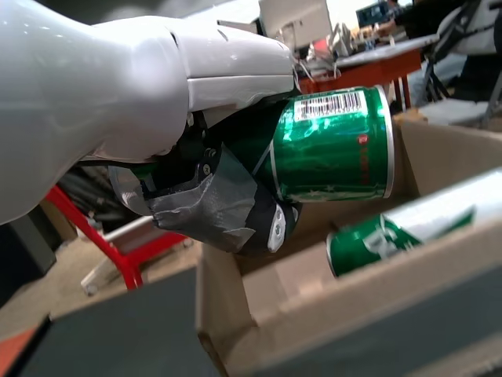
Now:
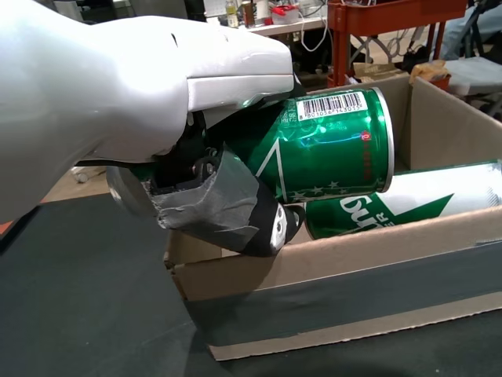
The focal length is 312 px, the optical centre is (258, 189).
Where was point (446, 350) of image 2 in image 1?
out of view
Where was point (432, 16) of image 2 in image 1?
[393, 74]
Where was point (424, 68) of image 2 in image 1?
[401, 117]
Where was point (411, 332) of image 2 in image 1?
[488, 373]
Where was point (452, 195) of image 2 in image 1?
[473, 206]
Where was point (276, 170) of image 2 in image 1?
moved
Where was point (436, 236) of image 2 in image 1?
[476, 247]
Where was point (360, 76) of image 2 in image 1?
hidden
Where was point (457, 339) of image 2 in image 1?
out of view
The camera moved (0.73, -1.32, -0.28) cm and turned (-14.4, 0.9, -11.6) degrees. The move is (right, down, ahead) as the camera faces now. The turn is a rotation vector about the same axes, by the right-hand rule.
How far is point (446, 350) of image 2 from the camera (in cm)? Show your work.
Same point in image 1: out of view, so can't triangulate
Depth by eye ≈ 18.7 cm
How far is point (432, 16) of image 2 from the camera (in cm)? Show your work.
Same point in image 1: (393, 74)
Lens distortion: small
Corrected for the turn = (393, 74) rotated by (14.4, -0.9, 11.6) degrees = (435, 10)
Shift in y = 10 − 16 = -6 px, too small to triangulate
Depth by eye ≈ 98.6 cm
